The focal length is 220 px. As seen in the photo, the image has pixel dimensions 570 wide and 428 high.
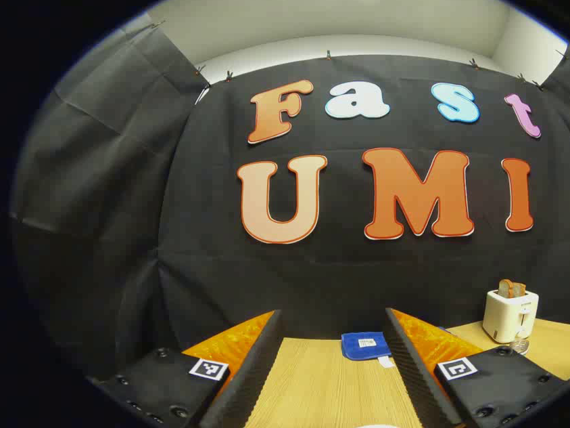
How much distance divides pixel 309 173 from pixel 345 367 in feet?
2.20

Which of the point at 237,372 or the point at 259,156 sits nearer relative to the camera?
the point at 237,372

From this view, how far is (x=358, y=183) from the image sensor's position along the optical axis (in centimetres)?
63.2

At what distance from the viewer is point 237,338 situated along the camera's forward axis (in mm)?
104

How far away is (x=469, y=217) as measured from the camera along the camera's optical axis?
48.2 cm

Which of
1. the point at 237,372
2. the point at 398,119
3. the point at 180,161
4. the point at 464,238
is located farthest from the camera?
the point at 180,161

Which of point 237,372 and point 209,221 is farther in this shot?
point 209,221

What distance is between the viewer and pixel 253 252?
2.327 ft

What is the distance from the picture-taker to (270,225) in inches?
27.83

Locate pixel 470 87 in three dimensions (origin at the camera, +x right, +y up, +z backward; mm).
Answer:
(755, 661, -516)

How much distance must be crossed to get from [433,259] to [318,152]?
0.54 m

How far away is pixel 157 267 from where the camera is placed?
70.3 centimetres

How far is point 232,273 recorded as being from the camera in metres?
0.72

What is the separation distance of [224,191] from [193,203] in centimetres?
13.1

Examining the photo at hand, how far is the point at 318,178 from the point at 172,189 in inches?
22.47

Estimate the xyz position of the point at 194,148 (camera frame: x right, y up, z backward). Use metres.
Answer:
(-0.392, 0.305, -0.819)

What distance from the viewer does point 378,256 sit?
59.2 centimetres

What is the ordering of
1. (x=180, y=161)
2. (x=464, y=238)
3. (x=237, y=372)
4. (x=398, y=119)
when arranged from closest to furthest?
1. (x=237, y=372)
2. (x=464, y=238)
3. (x=398, y=119)
4. (x=180, y=161)

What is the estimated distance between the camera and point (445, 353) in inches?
2.37

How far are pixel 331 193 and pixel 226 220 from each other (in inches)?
14.97

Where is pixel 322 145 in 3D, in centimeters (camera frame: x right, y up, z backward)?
(11.9, 26.1, -68.9)

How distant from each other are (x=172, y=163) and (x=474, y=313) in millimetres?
1312

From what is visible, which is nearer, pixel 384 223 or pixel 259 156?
pixel 384 223
